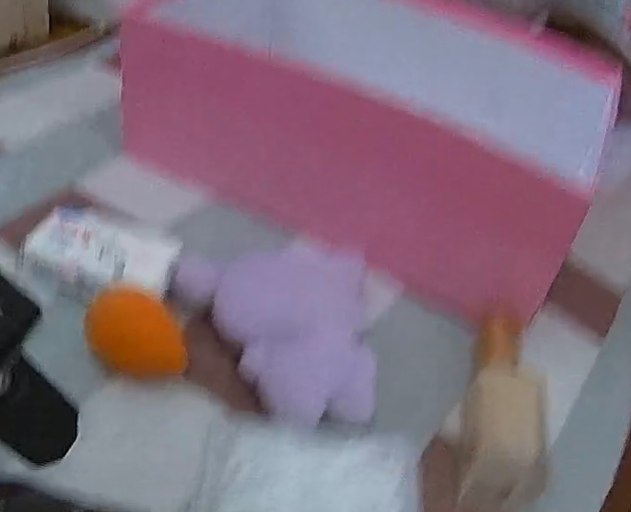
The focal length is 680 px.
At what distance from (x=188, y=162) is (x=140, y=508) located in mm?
222

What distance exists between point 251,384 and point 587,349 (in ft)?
0.699

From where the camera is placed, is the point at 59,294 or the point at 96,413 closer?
the point at 96,413

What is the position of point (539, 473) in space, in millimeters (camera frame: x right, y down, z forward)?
(104, 91, 286)

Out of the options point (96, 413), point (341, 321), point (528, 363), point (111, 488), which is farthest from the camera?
point (528, 363)

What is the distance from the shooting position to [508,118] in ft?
1.654

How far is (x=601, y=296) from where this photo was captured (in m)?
0.440

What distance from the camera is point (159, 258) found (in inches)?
13.74

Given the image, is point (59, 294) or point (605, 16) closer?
point (59, 294)

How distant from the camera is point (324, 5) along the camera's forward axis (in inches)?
20.52

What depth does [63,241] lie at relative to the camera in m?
0.348

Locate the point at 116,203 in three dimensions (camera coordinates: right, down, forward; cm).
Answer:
(-12.0, -3.4, 41.0)

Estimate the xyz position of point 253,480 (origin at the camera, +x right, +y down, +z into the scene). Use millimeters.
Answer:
(-23, 89, 263)

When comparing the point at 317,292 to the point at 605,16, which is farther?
the point at 605,16

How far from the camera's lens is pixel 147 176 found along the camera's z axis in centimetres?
43.6

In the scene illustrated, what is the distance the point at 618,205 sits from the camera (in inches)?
18.79

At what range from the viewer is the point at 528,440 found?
296 mm

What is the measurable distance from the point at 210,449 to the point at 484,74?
0.346 m

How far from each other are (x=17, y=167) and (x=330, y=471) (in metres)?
0.296

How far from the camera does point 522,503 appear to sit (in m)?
0.283

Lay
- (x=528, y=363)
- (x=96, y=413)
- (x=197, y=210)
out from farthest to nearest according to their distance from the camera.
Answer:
(x=197, y=210) > (x=528, y=363) > (x=96, y=413)

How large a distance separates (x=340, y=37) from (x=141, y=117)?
0.196 meters

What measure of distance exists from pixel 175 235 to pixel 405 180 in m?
0.140
